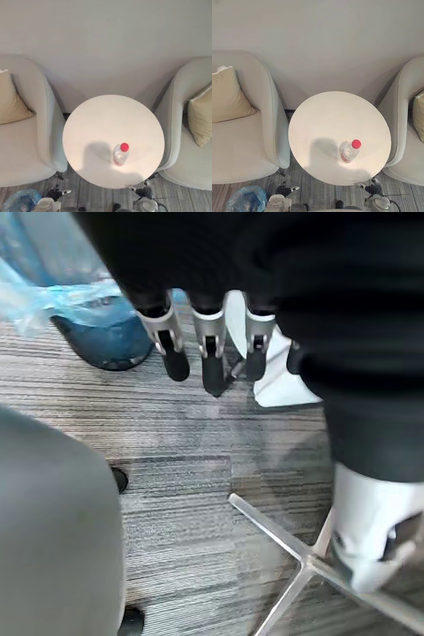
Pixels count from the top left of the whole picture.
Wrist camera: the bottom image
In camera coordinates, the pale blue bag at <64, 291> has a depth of 11.6 inches.
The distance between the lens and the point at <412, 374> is 1.8 inches.
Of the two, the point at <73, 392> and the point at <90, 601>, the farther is the point at <73, 392>.
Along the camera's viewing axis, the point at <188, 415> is 23.6 inches out.
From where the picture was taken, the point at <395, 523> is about 2.4 inches away.
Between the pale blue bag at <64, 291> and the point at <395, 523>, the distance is 13.5 inches.
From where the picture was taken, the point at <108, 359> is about 20.3 inches away.
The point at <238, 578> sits 22.3 inches from the camera.
